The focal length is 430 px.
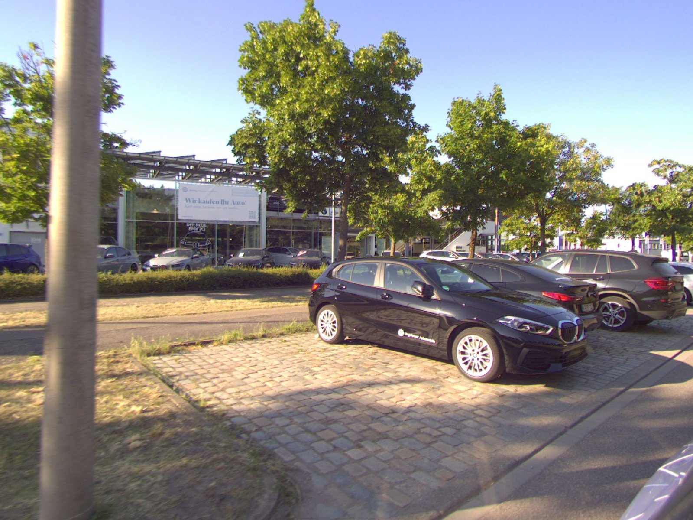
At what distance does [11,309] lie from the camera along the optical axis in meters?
8.97

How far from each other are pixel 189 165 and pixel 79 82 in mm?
37103

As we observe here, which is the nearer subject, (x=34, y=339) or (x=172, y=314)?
(x=34, y=339)

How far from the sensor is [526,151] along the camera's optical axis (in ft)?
52.1

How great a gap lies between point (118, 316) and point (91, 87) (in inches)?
289

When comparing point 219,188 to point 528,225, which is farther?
point 528,225

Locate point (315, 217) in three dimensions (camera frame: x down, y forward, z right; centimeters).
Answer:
(-365, 3856, -285)

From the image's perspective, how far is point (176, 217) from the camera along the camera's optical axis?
29.0m

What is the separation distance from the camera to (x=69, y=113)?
6.67 feet

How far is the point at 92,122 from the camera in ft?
6.87

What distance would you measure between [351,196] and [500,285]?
7.89 meters

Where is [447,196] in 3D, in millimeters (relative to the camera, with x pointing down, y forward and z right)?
(-2367, 16777, 3895)

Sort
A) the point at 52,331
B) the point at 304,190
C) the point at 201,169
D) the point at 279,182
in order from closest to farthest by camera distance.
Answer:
1. the point at 52,331
2. the point at 279,182
3. the point at 304,190
4. the point at 201,169

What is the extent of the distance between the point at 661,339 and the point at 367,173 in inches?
285

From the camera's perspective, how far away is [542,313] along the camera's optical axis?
5064 mm

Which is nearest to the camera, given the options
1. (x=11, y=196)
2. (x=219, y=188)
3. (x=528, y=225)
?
(x=11, y=196)

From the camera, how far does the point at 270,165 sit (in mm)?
11972

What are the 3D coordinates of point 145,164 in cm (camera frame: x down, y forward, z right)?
(-708, 3250, -1558)

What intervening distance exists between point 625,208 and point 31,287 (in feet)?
144

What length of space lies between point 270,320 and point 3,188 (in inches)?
309

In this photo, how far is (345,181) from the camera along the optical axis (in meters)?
13.2

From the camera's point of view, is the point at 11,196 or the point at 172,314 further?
the point at 11,196

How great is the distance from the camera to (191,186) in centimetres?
2930
